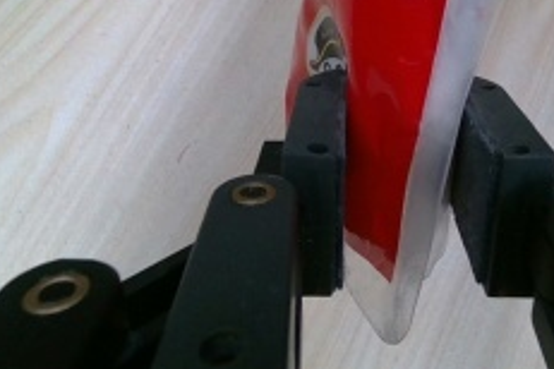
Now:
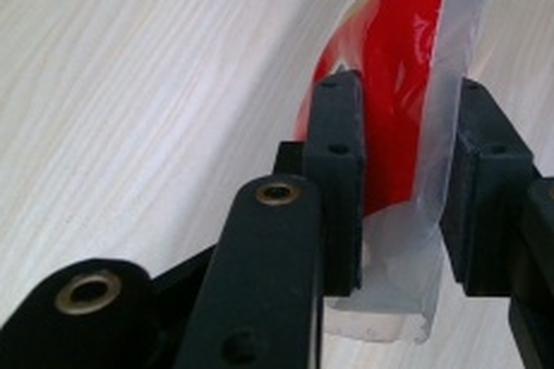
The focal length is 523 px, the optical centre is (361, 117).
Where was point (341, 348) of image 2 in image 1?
hidden
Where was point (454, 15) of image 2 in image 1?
moved
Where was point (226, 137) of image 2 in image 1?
out of view
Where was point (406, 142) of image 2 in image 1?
moved
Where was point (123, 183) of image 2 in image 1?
[22, 25]
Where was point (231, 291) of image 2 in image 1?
on the gripper
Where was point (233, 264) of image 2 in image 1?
on the gripper
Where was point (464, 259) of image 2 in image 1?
on the gripper
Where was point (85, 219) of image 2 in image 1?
out of view
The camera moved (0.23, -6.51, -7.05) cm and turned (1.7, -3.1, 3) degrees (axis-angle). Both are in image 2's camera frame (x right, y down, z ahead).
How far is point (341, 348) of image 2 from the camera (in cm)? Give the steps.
Same point in image 1: hidden, so can't triangulate
Estimated depth ~ 28.1 cm
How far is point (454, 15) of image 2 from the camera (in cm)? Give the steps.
Same point in image 1: it moved, so can't triangulate
Estimated depth ~ 9.5 cm
